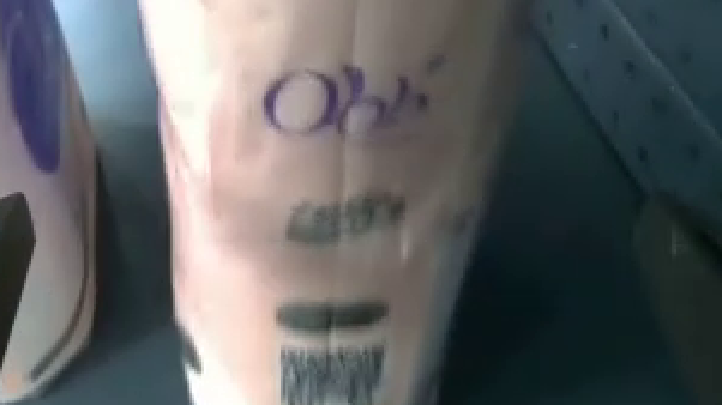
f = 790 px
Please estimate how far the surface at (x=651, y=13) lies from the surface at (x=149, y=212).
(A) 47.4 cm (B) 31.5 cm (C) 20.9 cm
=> (C)
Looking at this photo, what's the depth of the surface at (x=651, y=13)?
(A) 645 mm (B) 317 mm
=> (B)
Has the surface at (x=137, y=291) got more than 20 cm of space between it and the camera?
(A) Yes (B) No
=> (A)
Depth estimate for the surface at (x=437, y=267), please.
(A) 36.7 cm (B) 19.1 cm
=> (B)
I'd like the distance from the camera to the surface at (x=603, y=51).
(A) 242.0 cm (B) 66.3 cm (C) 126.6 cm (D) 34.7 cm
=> (D)
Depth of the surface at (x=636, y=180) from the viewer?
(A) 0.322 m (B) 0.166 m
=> (A)
